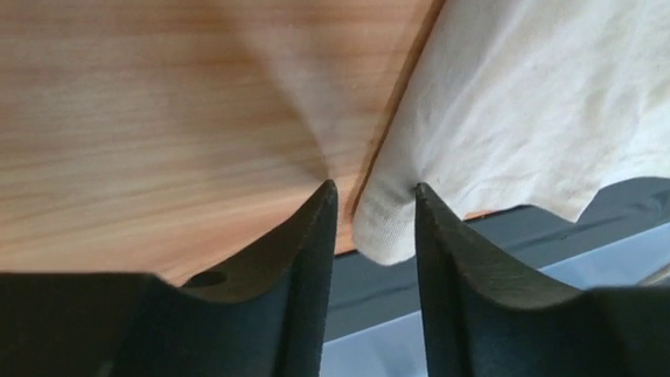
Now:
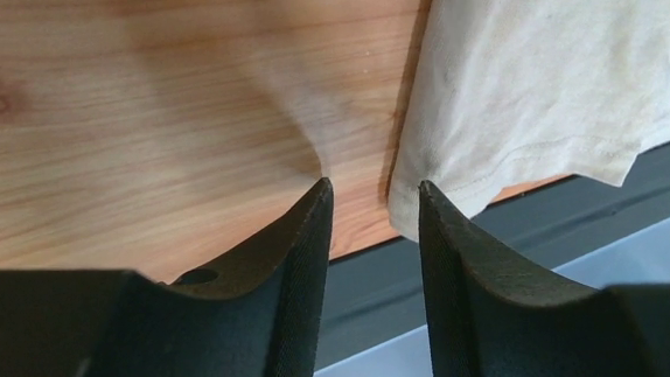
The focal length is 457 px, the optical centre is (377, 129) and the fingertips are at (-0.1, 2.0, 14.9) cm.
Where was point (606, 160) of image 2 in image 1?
[565, 197]
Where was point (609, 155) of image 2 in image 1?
[569, 193]
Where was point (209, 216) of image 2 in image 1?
[183, 221]
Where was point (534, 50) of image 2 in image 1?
[515, 96]
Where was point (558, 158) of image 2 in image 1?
[521, 190]
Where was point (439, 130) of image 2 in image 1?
[413, 163]
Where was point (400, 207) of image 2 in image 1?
[363, 228]
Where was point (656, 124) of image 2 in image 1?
[616, 166]
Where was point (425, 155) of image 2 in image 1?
[398, 182]
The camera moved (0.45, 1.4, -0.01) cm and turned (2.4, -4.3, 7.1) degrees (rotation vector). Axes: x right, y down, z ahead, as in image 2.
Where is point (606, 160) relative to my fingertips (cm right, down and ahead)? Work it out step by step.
Match in image 1: (565, 197)
Lens distortion: small
Corrected for the turn = (565, 197) rotated by (-2.4, 4.3, -7.1) degrees = (616, 192)
Disparity in y = 192 − 160 = 32 px
Pixels from centre = 192 − 129 = 63 px
Depth = (focal length × move down − pixels from centre × move ahead) ÷ disparity = (457 × 1.4 − 63 × (-0.01)) ÷ 32 = (639.8 − (-0.63)) ÷ 32 = 640.43 ÷ 32 = 20.0 cm
Right of the camera = (x − centre x) × depth ÷ focal length = (606 − 377) × 20.0 ÷ 457 = 10.0 cm
Down from the camera = (y − centre y) × depth ÷ focal length = (160 − 129) × 20.0 ÷ 457 = 1.4 cm
Offset = (right, down, depth) − fingertips = (10.0, 1.4, 20.0) − (-0.1, 2.0, 14.9) = (10.1, -0.6, 5.1) cm
Between the fingers? no
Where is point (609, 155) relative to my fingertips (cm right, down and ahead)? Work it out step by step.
Match in image 1: (569, 193)
Lens distortion: small
Corrected for the turn = (569, 193) rotated by (-2.4, 4.3, -7.1) degrees = (620, 188)
Disparity in y = 188 − 155 = 33 px
Pixels from centre = 188 − 129 = 59 px
Depth = (focal length × move down − pixels from centre × move ahead) ÷ disparity = (457 × 1.4 − 59 × (-0.01)) ÷ 33 = (639.8 − (-0.59)) ÷ 33 = 640.39 ÷ 33 = 19.4 cm
Right of the camera = (x − centre x) × depth ÷ focal length = (609 − 377) × 19.4 ÷ 457 = 9.8 cm
Down from the camera = (y − centre y) × depth ÷ focal length = (155 − 129) × 19.4 ÷ 457 = 1.1 cm
Offset = (right, down, depth) − fingertips = (9.8, 1.1, 19.4) − (-0.1, 2.0, 14.9) = (9.9, -0.9, 4.5) cm
Between the fingers? no
